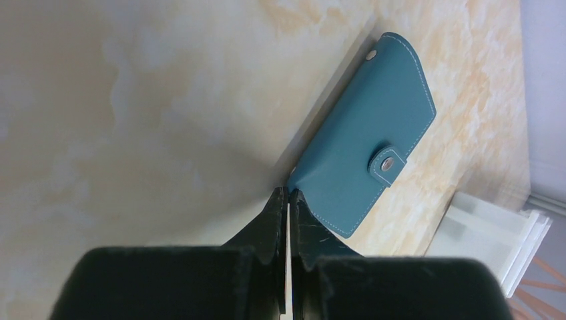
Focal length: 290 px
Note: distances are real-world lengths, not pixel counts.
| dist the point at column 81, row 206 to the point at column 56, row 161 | 18 mm |
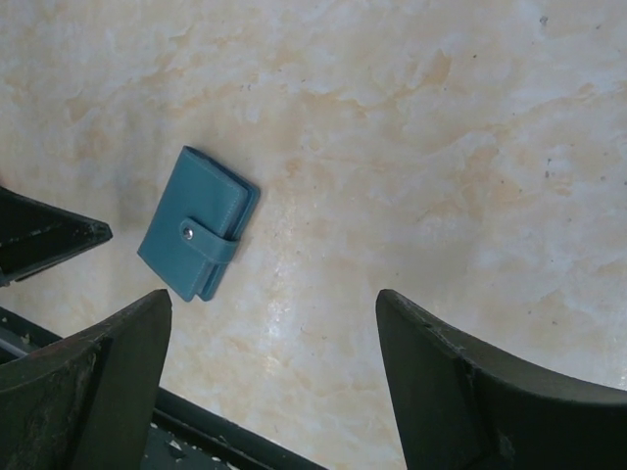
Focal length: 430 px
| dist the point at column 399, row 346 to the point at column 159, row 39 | 351 mm |
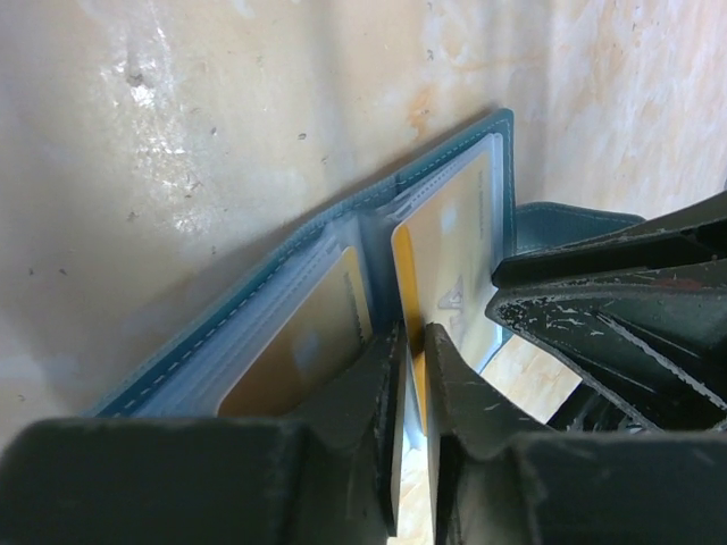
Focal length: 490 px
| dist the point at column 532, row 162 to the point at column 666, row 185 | 220 mm |
